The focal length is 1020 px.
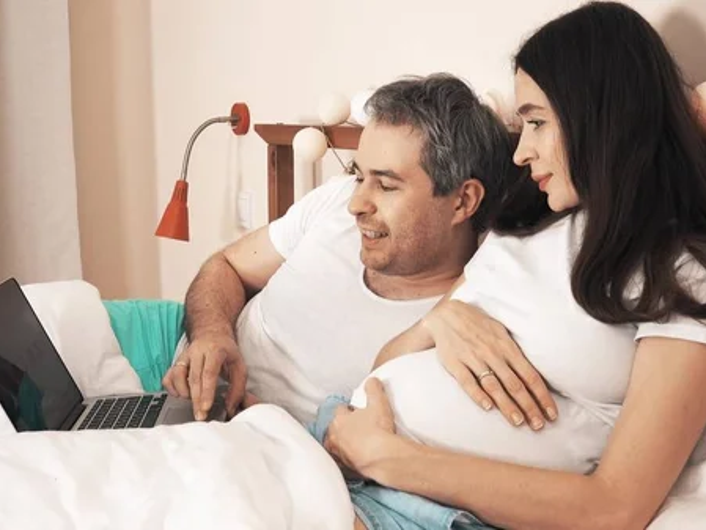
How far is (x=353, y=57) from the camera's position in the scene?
6.98ft

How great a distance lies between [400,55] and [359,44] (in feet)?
0.45

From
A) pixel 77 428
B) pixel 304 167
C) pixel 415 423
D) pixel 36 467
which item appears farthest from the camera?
pixel 304 167

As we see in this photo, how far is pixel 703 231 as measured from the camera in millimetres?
1218

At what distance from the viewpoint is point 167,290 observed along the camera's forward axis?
301 cm

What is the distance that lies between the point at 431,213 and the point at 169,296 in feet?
5.04

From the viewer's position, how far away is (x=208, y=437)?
1.16m

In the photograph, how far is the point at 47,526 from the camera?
3.30ft

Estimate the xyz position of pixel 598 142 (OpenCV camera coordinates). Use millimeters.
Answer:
(303, -151, 1260)

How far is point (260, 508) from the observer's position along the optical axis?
3.41 feet

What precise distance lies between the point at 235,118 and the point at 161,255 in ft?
2.32

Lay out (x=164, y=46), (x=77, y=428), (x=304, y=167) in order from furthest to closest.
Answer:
(x=164, y=46), (x=304, y=167), (x=77, y=428)

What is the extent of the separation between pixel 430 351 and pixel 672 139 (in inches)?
16.1

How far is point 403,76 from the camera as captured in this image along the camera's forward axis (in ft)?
6.27

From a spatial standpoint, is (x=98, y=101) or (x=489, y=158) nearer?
(x=489, y=158)

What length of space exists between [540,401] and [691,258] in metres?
0.25

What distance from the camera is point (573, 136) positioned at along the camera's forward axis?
1.28 meters

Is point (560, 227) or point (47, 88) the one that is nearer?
point (560, 227)

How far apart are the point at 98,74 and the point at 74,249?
53 centimetres

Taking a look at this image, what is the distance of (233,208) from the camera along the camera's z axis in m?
2.66

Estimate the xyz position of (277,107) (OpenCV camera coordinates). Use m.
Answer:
(-0.18, -0.37, 2.40)

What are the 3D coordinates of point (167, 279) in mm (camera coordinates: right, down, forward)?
(-547, 42, 3003)

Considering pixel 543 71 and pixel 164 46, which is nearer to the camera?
pixel 543 71
